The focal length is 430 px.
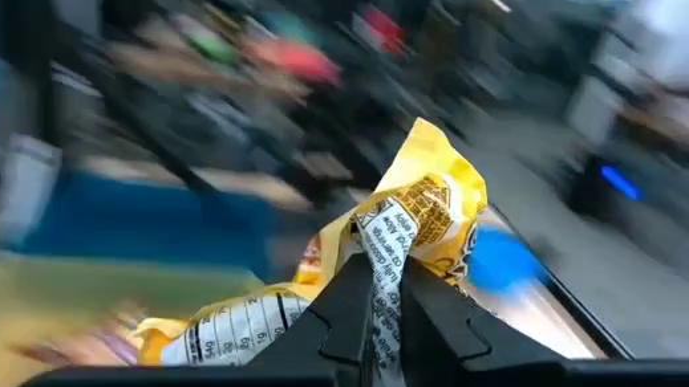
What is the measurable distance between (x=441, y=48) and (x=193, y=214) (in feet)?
13.30

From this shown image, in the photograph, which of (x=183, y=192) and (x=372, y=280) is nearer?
(x=372, y=280)

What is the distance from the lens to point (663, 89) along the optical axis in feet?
11.22

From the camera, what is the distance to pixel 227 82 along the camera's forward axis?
1.52m

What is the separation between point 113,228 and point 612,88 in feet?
14.08

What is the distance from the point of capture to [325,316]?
74mm

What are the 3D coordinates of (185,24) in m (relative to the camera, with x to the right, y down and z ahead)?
(-0.706, -0.750, 1.933)

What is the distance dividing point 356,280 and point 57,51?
54.9 cm

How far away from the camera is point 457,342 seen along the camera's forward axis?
0.07 metres

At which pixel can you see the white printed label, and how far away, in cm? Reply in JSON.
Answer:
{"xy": [385, 252], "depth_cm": 9.5}

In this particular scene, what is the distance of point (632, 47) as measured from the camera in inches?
146.57

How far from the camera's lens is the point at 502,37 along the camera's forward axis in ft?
14.08

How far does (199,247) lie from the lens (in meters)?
0.58

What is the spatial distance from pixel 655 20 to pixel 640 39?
0.540ft

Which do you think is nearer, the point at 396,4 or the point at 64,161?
the point at 64,161

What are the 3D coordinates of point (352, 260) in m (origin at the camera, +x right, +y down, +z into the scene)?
(0.002, 0.016, 0.101)

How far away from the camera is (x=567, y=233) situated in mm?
3087

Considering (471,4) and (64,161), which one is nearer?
(64,161)
